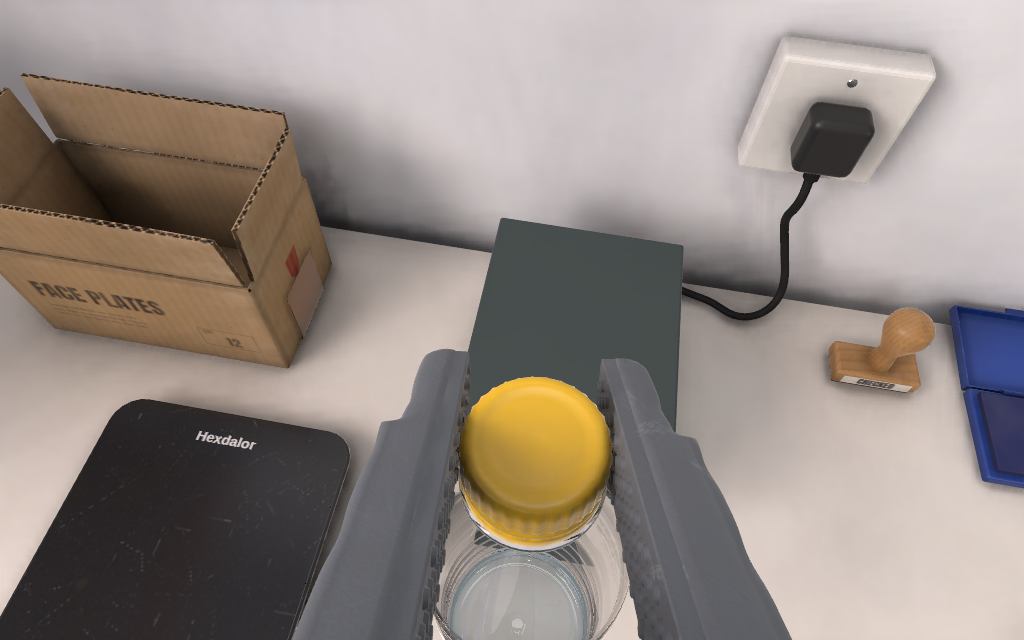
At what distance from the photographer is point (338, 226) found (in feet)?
1.984

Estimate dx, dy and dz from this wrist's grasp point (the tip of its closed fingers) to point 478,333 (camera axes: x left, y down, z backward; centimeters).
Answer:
(2.5, -0.8, -23.5)

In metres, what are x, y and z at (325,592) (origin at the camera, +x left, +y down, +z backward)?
(0.024, 0.035, -0.085)

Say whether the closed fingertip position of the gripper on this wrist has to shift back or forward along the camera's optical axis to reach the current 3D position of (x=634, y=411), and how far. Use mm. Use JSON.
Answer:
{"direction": "back", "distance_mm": 30}

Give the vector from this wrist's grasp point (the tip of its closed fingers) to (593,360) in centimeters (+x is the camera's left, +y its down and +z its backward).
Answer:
(-4.3, 0.8, -22.7)

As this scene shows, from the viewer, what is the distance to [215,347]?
1.626ft

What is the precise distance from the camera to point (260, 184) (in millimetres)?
406

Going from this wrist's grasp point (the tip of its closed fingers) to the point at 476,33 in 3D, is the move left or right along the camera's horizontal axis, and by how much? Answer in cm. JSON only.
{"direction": "left", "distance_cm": 2.7}

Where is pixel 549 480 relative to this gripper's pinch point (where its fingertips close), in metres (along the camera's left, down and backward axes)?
(-0.002, 0.015, 0.038)

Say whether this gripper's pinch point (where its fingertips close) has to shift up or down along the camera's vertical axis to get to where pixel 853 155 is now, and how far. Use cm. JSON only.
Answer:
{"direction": "up", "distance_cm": 11.2}

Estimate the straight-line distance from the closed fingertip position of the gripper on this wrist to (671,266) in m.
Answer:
0.290

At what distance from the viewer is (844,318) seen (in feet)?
1.801

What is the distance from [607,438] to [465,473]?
0.029 metres

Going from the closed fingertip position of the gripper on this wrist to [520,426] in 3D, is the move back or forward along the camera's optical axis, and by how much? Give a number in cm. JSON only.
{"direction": "back", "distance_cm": 3.2}

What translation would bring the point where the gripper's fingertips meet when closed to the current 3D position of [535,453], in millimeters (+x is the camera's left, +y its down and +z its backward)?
(1, 10, 35)

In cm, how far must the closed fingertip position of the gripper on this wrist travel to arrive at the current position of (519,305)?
24.8

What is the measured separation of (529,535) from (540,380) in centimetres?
3.1

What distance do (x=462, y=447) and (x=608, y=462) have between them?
0.095 feet

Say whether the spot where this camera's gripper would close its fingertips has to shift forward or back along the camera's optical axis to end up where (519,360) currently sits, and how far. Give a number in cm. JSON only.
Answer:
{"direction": "forward", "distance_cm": 22.6}

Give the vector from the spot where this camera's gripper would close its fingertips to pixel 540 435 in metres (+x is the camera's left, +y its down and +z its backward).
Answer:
(0.000, 0.007, 0.033)
